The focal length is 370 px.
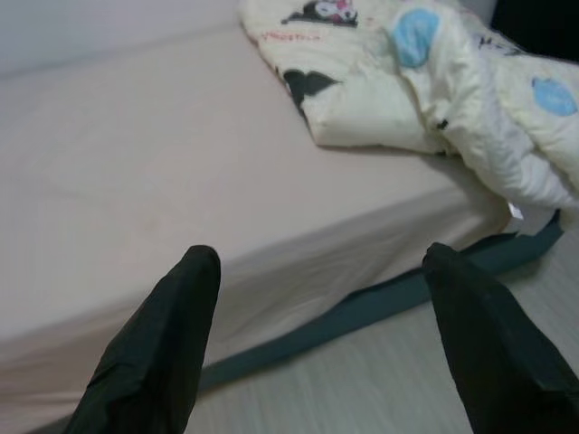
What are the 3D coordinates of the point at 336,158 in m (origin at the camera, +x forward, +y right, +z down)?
(0.661, 0.078, -0.103)

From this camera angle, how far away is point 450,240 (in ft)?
2.12

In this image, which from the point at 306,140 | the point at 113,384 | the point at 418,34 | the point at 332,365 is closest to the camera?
the point at 113,384

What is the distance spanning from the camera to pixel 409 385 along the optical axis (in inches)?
32.13

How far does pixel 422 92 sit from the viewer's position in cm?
58.3

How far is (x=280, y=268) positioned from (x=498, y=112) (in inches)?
15.36

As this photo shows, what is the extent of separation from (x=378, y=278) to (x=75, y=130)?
0.72m

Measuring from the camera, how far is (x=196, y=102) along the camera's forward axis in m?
0.83

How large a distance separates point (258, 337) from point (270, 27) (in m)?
0.77

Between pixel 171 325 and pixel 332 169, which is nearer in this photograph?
pixel 171 325

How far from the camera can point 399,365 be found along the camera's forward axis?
845 millimetres

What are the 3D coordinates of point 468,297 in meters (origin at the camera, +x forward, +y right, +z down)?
(0.081, 0.039, 0.018)

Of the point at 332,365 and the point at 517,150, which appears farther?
the point at 332,365

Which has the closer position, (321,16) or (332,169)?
(332,169)

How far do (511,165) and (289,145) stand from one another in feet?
1.21

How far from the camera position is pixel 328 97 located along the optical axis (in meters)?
0.71

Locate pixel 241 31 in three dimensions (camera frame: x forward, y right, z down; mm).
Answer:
(1054, -147, -530)

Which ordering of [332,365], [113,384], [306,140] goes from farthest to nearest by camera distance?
[332,365], [306,140], [113,384]

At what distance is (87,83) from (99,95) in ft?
0.28

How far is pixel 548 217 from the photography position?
64.7cm

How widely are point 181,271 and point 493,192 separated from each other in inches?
24.84

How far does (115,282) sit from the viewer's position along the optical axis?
0.55 meters

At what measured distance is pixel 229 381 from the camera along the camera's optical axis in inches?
33.38
